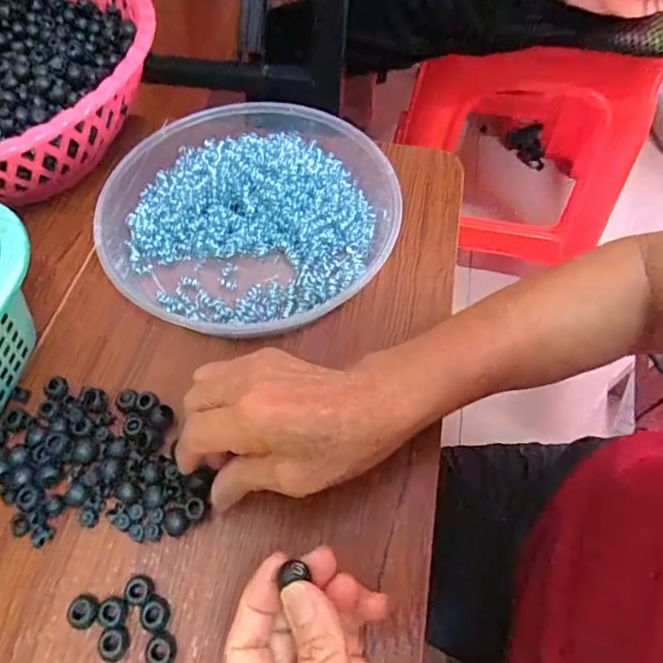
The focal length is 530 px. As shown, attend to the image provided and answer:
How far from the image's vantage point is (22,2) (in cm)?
44.6

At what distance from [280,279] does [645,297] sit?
8.86 inches

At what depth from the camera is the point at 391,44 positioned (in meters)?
0.707

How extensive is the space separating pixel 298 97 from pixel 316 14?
0.182m

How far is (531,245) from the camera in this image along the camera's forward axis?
3.255 ft

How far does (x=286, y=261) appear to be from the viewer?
1.310 feet

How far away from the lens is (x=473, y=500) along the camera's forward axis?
462 mm

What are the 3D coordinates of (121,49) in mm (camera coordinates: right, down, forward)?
(-192, -260, 439)

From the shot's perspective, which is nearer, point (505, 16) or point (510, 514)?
point (510, 514)

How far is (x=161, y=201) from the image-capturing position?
40.8 centimetres

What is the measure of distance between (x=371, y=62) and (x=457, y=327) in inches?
23.15

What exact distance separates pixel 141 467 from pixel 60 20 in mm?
438

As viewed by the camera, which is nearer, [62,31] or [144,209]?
[144,209]

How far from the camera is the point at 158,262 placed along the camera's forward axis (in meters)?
0.394

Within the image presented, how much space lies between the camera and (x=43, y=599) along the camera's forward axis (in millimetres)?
294

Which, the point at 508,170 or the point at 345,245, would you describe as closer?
the point at 345,245

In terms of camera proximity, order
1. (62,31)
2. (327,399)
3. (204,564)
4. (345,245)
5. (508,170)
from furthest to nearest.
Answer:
(508,170) → (62,31) → (345,245) → (204,564) → (327,399)

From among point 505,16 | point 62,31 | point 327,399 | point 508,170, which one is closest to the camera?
point 327,399

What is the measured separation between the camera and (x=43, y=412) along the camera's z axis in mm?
333

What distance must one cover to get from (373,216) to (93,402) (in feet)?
0.811

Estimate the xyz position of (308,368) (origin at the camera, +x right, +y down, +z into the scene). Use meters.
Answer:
(-0.014, 0.019, 0.289)

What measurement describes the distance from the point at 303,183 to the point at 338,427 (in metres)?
0.207

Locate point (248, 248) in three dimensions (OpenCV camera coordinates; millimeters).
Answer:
(-66, -66, 401)
